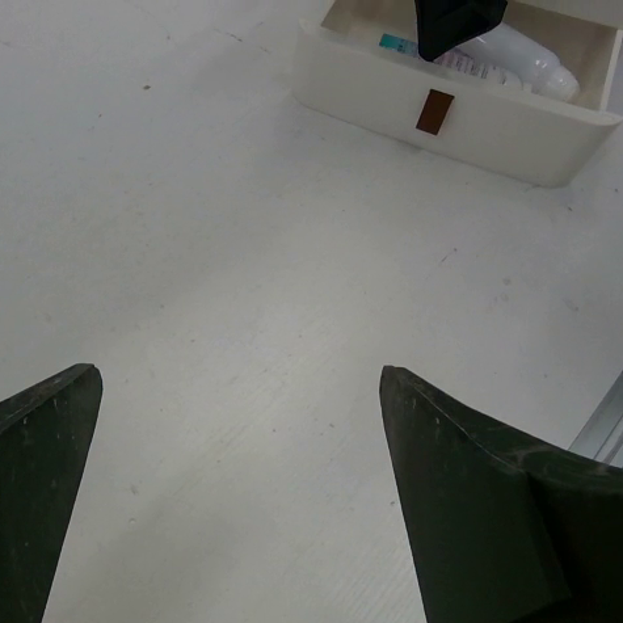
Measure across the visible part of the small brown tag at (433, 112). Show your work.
True span ≈ 3.3 cm
Edge pixels: (426, 131), (442, 92)
Apparent span = sqrt((442 - 426)^2 + (131 - 92)^2) = 42 px
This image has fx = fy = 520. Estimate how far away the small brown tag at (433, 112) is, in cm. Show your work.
Depth = focal length * true span / apparent span = 520 * 3.3 / 42 = 40.9 cm
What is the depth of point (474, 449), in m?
0.09
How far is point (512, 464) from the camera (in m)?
0.08
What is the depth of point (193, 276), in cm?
41.8
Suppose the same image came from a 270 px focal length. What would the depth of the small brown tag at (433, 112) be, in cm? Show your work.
Depth = focal length * true span / apparent span = 270 * 3.3 / 42 = 21.2 cm
